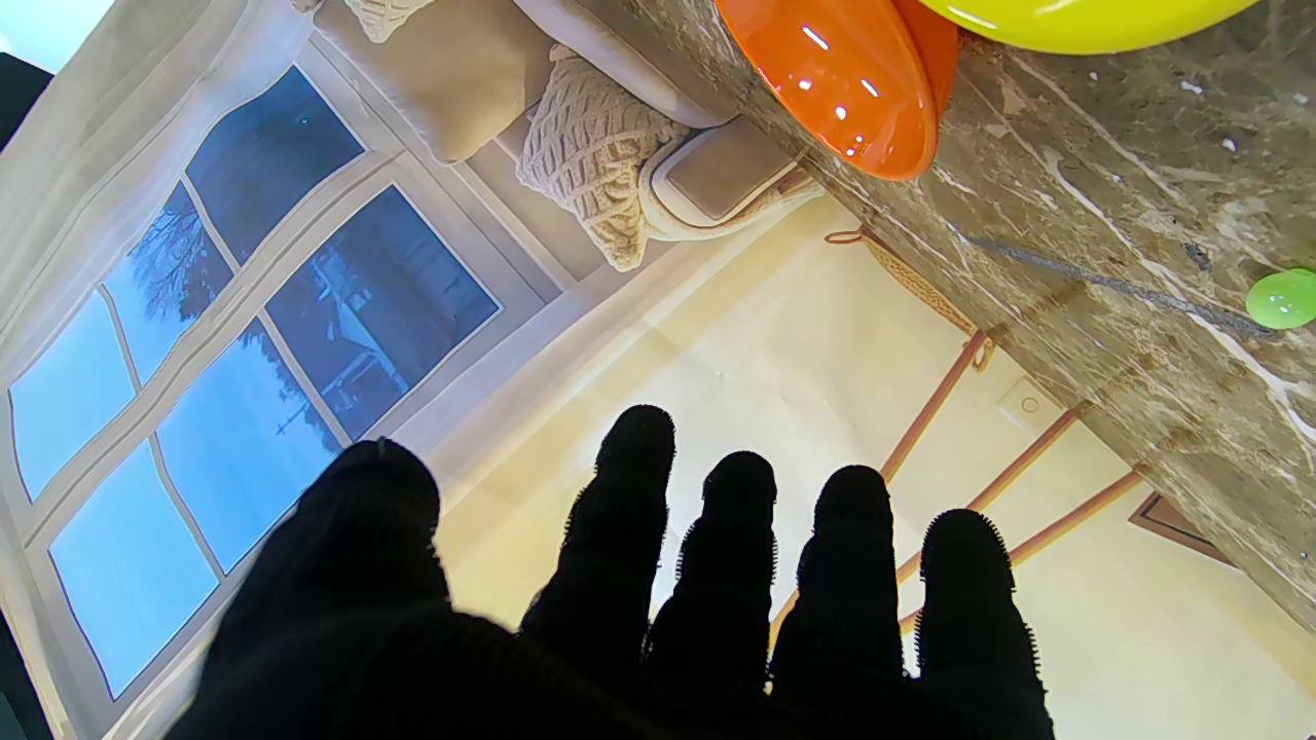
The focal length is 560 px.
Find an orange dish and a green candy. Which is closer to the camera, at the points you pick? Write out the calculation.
Orange dish: pixel (854, 82), depth ≈ 26.4 cm
Green candy: pixel (1281, 297), depth ≈ 18.2 cm
Comparison: 18.2 < 26.4
Closer to the camera: green candy
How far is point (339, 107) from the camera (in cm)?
67.2
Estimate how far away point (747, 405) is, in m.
0.503
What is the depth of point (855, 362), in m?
0.498
